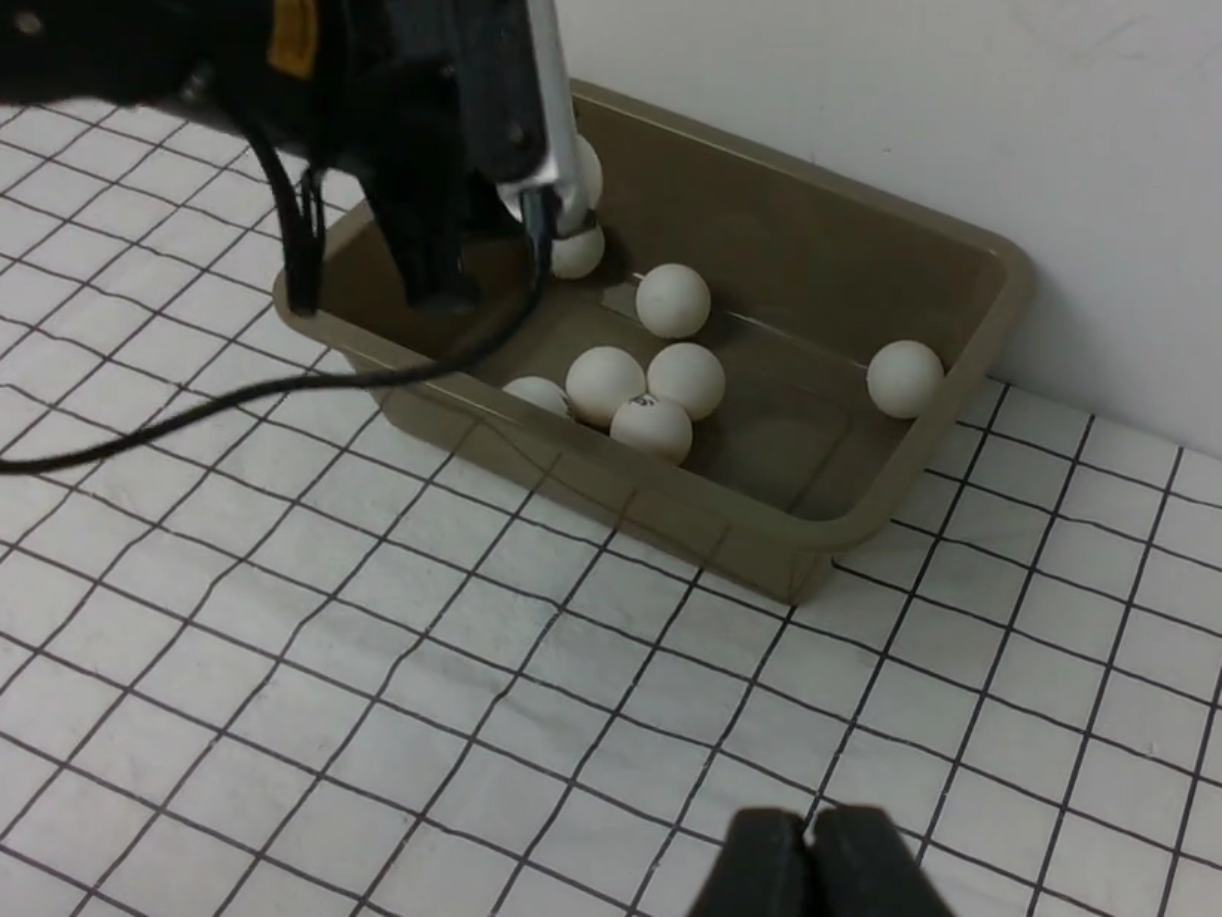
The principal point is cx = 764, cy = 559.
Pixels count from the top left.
Input: What are the camera-frame x, y, z coordinates of the thin black grid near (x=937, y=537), in millimetres? The axes are x right, y forward, z up.
Output: [85, 659, 11]
Input: Tell me the x, y and z of the small matte white ball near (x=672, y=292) as seen from the camera, in millimetres, with x right, y forward, z up.
Output: [-48, 705, 140]
